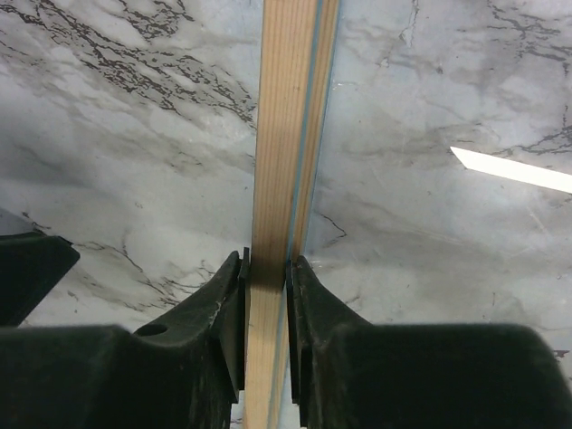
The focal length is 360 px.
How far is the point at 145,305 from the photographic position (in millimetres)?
198

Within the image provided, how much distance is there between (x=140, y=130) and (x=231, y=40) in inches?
2.07

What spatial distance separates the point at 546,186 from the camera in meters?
0.124

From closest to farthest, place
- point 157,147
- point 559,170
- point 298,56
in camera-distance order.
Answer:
point 298,56
point 559,170
point 157,147

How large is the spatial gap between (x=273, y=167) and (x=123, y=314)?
147 millimetres

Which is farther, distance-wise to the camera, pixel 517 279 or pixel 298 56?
pixel 517 279

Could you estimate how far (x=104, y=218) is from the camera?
0.170m

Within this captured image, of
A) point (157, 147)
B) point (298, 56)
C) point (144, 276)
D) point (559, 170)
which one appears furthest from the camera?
point (144, 276)

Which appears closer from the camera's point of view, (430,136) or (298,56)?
(298,56)

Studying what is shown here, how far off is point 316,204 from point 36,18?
0.402ft

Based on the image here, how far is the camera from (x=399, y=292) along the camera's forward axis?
0.527 ft

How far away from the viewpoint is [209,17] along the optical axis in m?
0.116

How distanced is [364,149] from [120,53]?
9.5 centimetres

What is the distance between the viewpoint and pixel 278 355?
0.172 m

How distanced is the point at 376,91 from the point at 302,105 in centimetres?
3.0

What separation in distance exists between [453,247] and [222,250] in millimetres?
101

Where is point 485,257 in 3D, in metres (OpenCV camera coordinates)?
(0.082, 0.018, 0.143)

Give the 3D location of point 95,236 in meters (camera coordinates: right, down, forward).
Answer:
(-0.095, 0.011, 0.177)

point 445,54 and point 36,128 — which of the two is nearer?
point 445,54

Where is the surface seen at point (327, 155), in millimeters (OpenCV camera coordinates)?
(15, -22, 133)

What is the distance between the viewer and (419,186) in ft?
0.436

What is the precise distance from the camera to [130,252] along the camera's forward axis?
17.9cm

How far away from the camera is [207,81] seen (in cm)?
12.7
